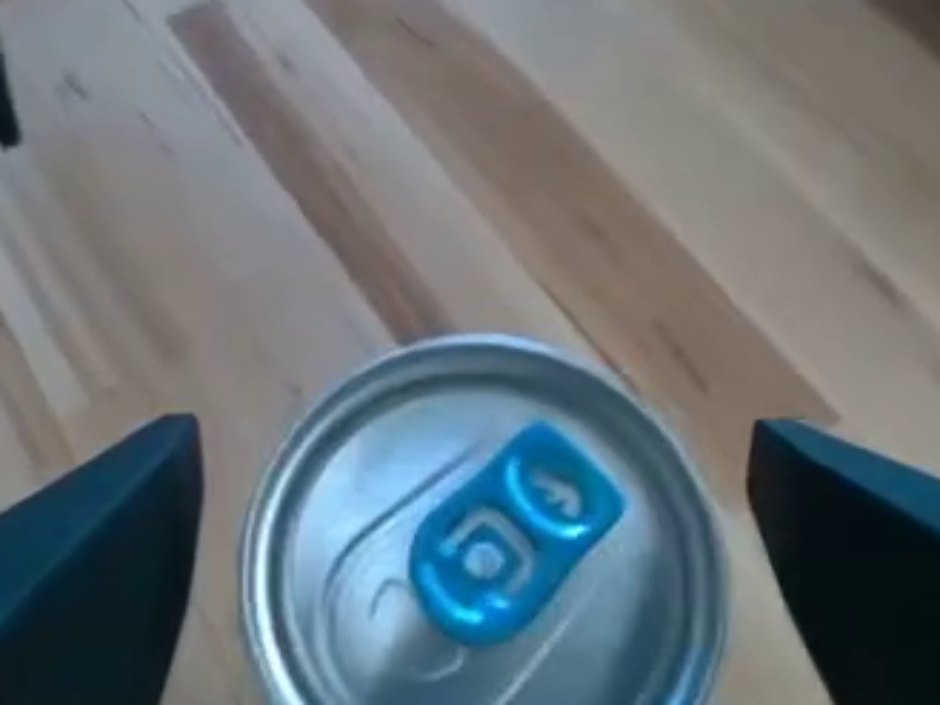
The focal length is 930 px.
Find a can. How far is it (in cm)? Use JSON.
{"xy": [487, 597], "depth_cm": 9.7}
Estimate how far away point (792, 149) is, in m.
0.295
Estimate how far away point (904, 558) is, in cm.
7.9
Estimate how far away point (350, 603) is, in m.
0.099
